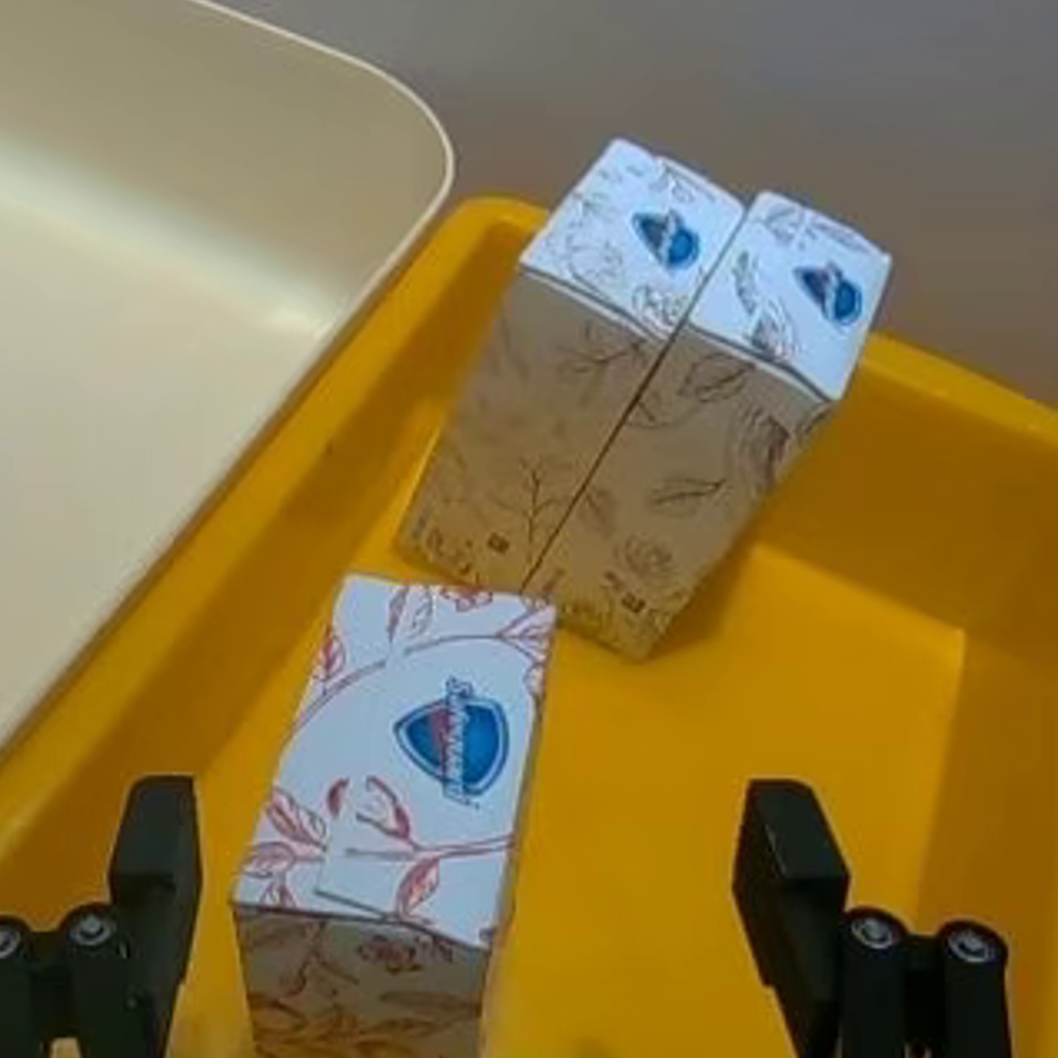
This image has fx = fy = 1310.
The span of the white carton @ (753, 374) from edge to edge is 0.03m.
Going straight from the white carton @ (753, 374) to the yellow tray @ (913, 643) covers 0.13m.
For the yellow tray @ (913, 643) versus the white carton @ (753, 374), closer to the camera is the white carton.
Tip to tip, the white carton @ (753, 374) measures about 0.11m.
